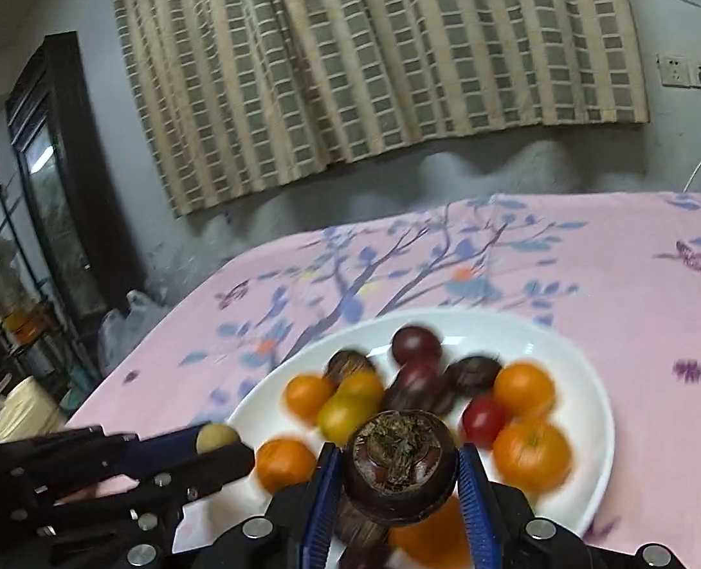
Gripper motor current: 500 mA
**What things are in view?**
Gripper, plate of fruit, tablecloth, curtain, wall socket, plastic bag.

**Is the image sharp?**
No, it's somewhat blurry.

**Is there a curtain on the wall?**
Yes, a patterned one.

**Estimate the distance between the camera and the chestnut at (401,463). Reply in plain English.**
I'd estimate 4.0 inches.

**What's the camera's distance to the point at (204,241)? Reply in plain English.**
That's 53.9 inches.

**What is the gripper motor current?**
500 mA

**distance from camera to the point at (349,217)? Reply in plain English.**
It's about 45.3 inches away.

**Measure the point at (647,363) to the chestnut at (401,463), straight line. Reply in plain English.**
The distance is about 9.0 inches.

